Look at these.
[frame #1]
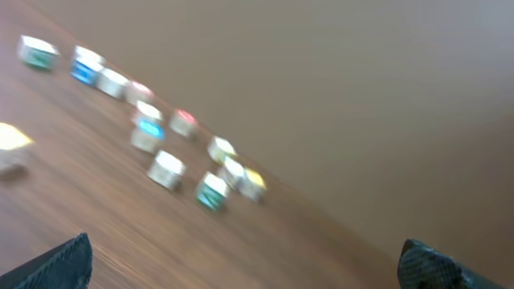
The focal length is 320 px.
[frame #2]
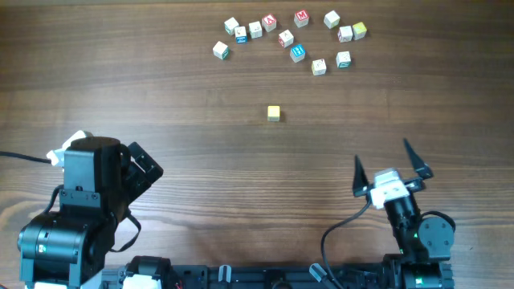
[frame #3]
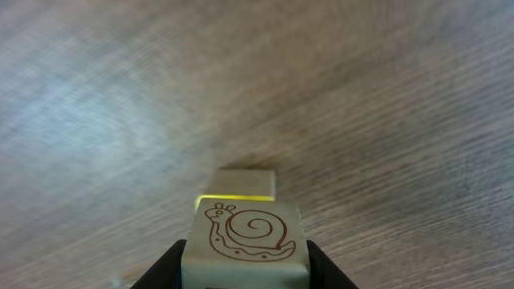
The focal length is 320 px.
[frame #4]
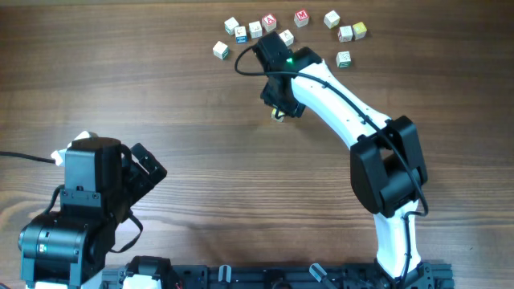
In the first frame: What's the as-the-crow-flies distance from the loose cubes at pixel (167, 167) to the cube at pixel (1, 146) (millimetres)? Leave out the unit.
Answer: 177
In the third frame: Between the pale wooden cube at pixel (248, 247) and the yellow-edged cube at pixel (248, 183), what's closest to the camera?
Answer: pale wooden cube
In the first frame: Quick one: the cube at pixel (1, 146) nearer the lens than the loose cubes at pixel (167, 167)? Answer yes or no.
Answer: Yes
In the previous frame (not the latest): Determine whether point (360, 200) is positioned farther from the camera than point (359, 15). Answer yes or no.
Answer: Yes
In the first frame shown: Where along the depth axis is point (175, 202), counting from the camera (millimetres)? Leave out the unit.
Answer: 411
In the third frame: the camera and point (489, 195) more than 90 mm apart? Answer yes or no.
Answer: Yes
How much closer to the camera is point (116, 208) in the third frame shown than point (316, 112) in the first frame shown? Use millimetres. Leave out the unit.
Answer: 440
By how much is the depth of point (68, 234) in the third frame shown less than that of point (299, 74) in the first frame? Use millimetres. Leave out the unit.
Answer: 417
